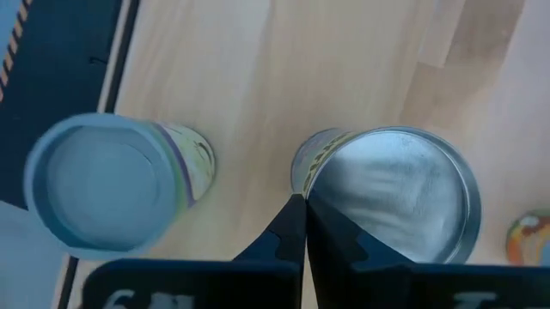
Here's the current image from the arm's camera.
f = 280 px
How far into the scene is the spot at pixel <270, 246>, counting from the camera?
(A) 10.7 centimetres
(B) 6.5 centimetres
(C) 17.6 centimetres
B
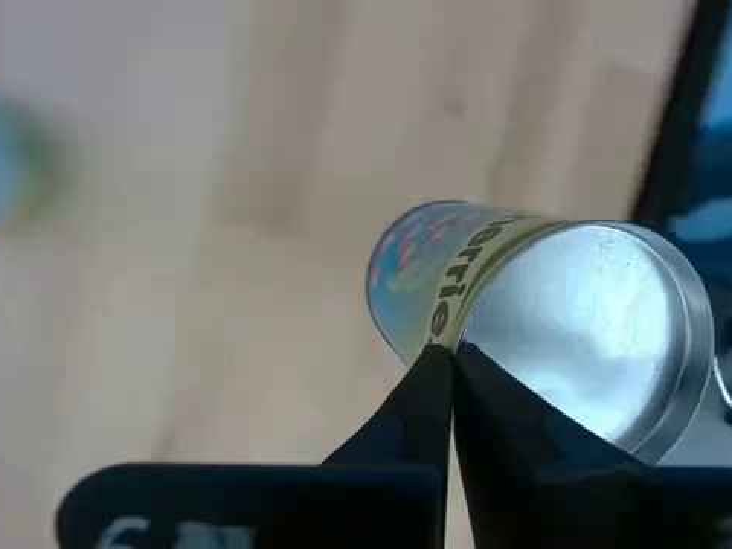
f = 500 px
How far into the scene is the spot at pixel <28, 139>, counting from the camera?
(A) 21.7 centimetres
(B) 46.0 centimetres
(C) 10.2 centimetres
A
